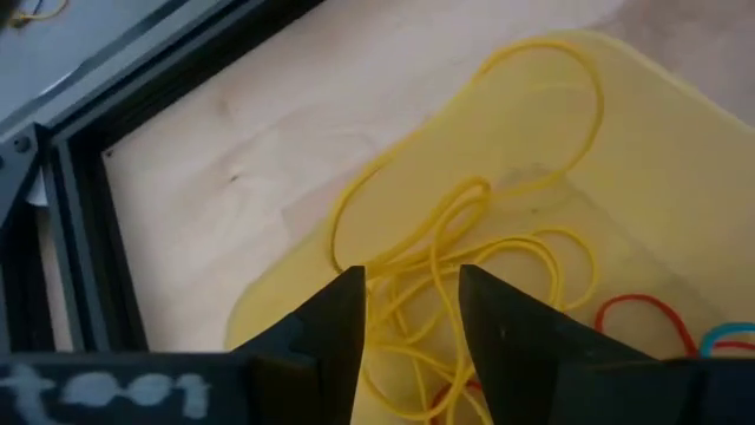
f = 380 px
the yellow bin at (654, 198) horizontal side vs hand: right
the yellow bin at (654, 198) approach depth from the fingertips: 0.036 m
